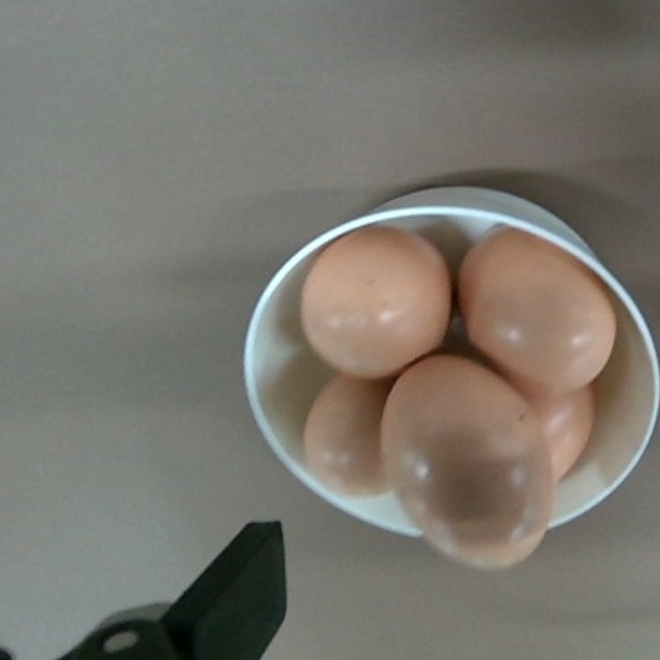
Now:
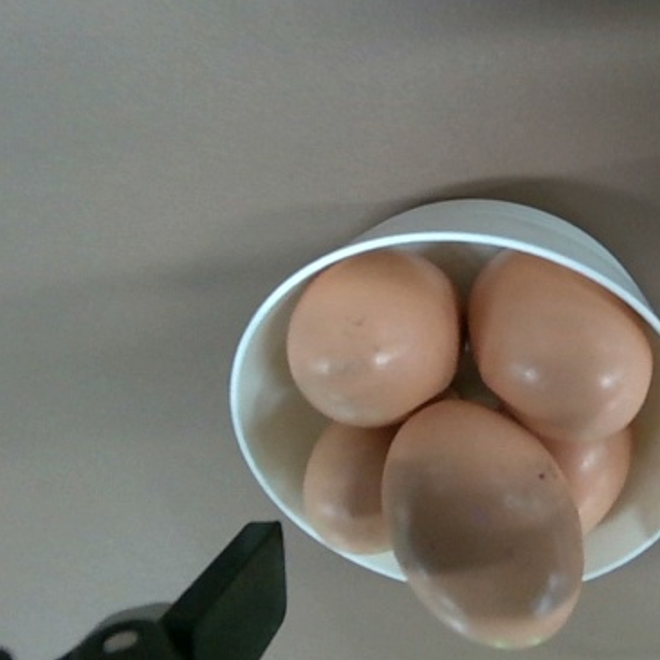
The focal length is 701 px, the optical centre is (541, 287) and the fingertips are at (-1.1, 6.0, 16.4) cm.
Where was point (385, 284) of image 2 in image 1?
[390, 252]
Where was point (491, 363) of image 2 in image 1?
[479, 323]
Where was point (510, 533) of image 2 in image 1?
[492, 466]
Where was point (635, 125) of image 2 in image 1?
[603, 129]
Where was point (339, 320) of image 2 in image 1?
[352, 279]
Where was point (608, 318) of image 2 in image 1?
[580, 286]
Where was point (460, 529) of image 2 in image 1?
[450, 463]
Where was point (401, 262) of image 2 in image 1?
[402, 237]
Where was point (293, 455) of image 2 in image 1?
[295, 410]
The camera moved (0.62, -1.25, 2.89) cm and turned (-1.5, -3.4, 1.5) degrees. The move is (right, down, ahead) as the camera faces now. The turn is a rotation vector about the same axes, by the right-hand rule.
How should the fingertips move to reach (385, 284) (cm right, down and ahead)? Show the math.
In image 1: (390, 252)
Lens distortion: small
Without the rotation = (390, 252) rotated by (1.5, 3.4, -1.5) degrees = (432, 237)
Disparity in x = 432 - 385 = 47 px
Pixels from centre = 432 - 541 = -109 px
Depth = (focal length * move right - pixels from centre * move ahead) / disparity = (701 * 0.62 - (-109) * 2.89) / 47 = (434.62 - (-315.01)) / 47 = 749.63 / 47 = 15.9 cm
Right of the camera = (x - centre x) * depth / focal length = (385 - 541) * 15.9 / 701 = -3.5 cm
Down from the camera = (y - centre y) * depth / focal length = (284 - 287) * 15.9 / 701 = -0.1 cm
Offset = (right, down, depth) - fingertips = (-3.5, -0.1, 15.9) - (-1.1, 6.0, 16.4) = (-2.4, -6.1, -0.5) cm
Between the fingers? no
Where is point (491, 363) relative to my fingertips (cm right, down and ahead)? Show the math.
In image 1: (479, 323)
Lens distortion: small
Without the rotation = (479, 323) rotated by (1.5, 3.4, -1.5) degrees = (522, 306)
Disparity in y = 306 - 363 = -57 px
Pixels from centre = 306 - 287 = 19 px
Depth = (focal length * move down - pixels from centre * move ahead) / disparity = (701 * (-1.25) - 19 * 2.89) / (-57) = (-876.25 - 54.91) / (-57) = -931.16 / (-57) = 16.3 cm
Right of the camera = (x - centre x) * depth / focal length = (491 - 541) * 16.3 / 701 = -1.2 cm
Down from the camera = (y - centre y) * depth / focal length = (363 - 287) * 16.3 / 701 = 1.8 cm
Offset = (right, down, depth) - fingertips = (-1.2, 1.8, 16.3) - (-1.1, 6.0, 16.4) = (-0.1, -4.2, -0.1) cm
Between the fingers? no
